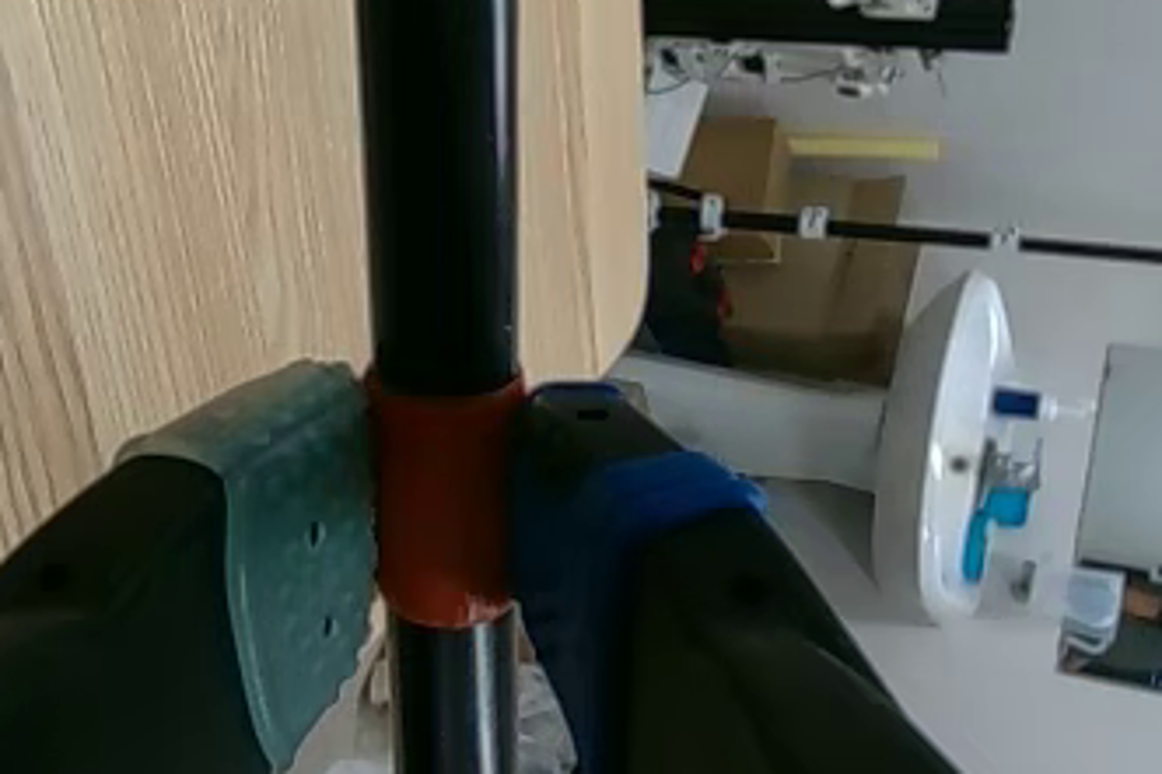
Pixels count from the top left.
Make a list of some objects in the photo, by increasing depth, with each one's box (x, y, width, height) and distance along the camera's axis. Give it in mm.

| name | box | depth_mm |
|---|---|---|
| cardboard box | [679, 112, 112, 158] | 2377 |
| cardboard box | [724, 172, 196, 213] | 2479 |

